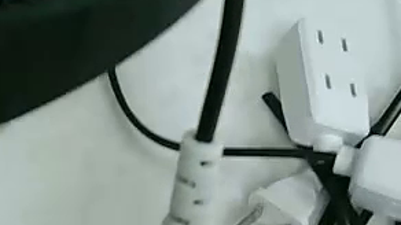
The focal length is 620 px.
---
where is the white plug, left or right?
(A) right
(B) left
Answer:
(A) right
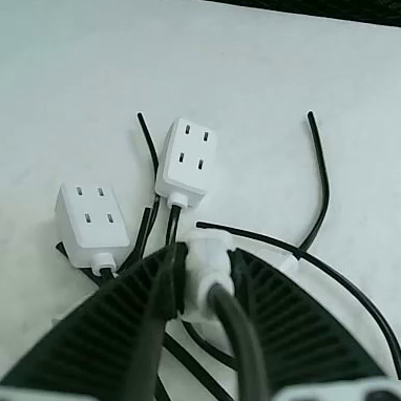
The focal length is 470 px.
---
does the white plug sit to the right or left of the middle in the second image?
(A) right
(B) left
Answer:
(B) left
